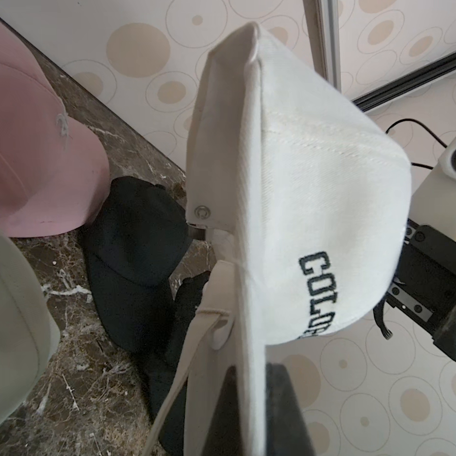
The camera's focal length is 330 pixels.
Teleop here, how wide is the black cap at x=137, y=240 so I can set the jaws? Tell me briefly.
11.6 cm, roughly.
